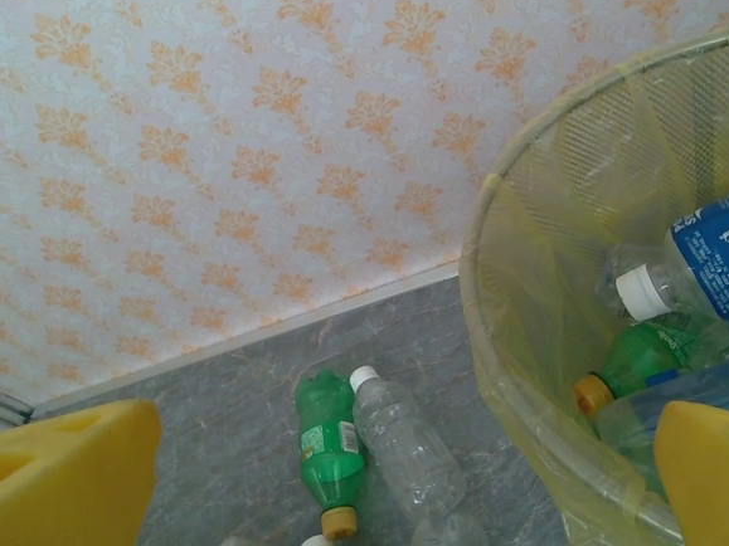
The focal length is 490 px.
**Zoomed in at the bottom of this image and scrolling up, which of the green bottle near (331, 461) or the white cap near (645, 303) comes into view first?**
the green bottle

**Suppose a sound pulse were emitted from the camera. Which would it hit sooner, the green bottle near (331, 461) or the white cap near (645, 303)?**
the white cap

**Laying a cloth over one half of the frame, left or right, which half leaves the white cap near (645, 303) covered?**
right

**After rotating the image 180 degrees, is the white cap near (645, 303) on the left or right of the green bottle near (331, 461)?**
left

